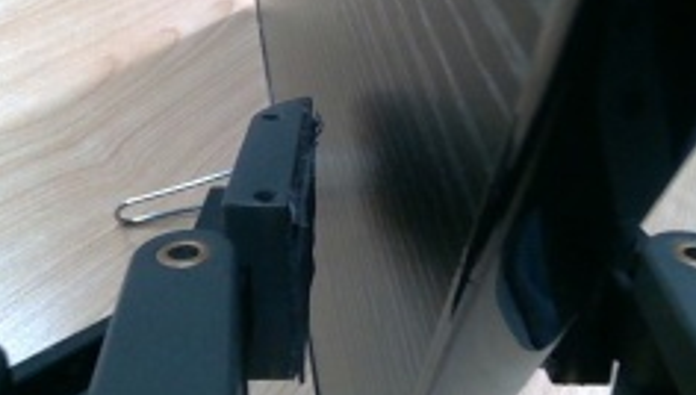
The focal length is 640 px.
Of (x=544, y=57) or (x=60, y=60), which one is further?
(x=60, y=60)

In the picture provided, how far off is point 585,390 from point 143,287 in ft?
0.888

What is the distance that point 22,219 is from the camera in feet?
0.807

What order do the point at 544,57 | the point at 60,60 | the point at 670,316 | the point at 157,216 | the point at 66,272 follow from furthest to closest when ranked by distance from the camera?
1. the point at 60,60
2. the point at 157,216
3. the point at 66,272
4. the point at 670,316
5. the point at 544,57

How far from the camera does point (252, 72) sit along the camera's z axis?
0.343 meters

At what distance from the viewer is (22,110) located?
275mm

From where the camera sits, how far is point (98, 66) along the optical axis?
306 mm

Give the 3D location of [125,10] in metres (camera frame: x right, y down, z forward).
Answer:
(-0.121, -0.102, 0.337)

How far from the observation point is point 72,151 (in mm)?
272

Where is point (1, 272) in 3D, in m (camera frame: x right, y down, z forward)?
(-0.125, 0.027, 0.231)

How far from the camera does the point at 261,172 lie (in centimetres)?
9.0

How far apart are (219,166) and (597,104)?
0.260 m

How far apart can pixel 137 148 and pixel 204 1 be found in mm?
122

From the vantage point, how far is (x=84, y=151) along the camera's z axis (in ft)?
0.899

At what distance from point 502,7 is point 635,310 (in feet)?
0.145

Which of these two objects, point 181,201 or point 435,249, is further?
point 181,201

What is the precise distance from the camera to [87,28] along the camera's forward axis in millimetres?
319
